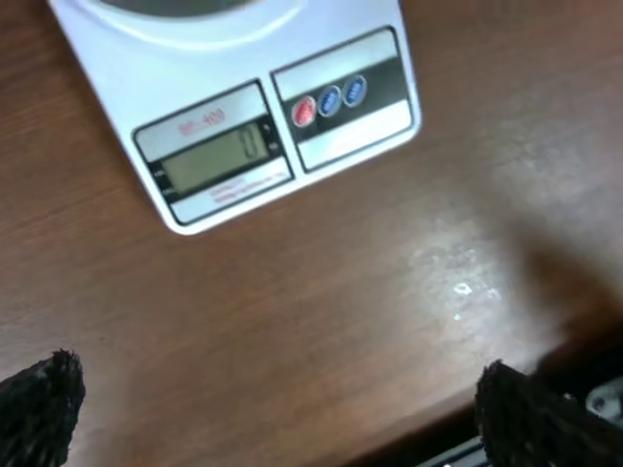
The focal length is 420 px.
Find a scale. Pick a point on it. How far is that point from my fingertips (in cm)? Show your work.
Where the fingertips would meet: at (283, 383), depth ≈ 9.5 cm
Scale: at (256, 91), depth ≈ 20.8 cm
Forward = object depth - fingertip depth = 20.8 - 9.5 = 11.3 cm
Right of the fingertips ≈ -1.4 cm
Down from the fingertips ≈ -10.4 cm
Straight-line distance = sqrt(forward^2 + right^2 + down^2) = sqrt(11.3^2 + (-1.4)^2 + (-10.4)^2) = 15.4 cm
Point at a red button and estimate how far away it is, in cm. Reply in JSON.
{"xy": [305, 105], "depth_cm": 21.6}
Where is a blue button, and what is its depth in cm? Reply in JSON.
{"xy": [357, 83], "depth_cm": 21.8}
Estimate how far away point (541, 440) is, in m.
0.077
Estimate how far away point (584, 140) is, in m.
0.277
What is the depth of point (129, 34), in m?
0.188
